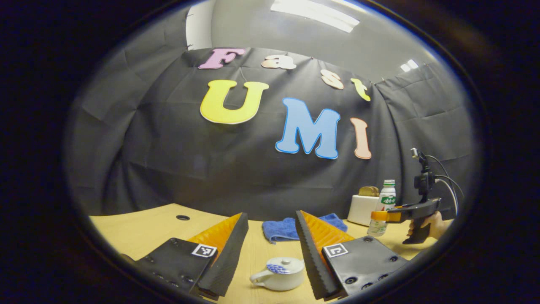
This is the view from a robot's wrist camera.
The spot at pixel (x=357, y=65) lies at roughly 93.7cm from the camera.
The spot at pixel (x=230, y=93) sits 63.0cm from the camera.
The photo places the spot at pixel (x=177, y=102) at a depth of 53.8cm.
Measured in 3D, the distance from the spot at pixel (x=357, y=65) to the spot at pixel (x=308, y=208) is 163.1cm.
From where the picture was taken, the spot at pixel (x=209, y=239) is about 8.0cm away.
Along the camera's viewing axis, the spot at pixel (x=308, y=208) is 61.9cm out.
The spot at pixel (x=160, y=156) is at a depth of 49.0cm.
